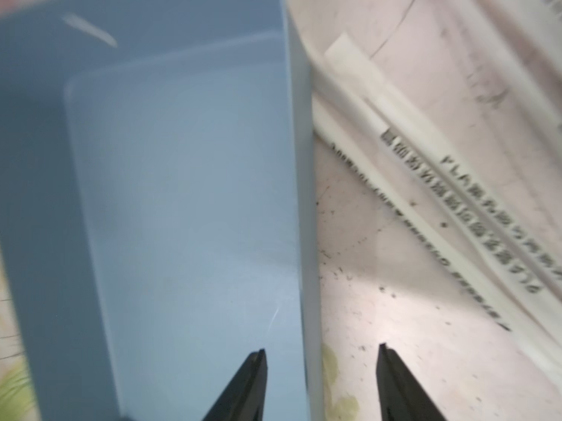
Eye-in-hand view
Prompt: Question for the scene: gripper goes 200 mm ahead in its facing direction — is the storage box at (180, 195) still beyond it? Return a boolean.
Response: False

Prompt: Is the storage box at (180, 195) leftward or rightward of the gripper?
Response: Left

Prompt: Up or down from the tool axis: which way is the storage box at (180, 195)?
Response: Up

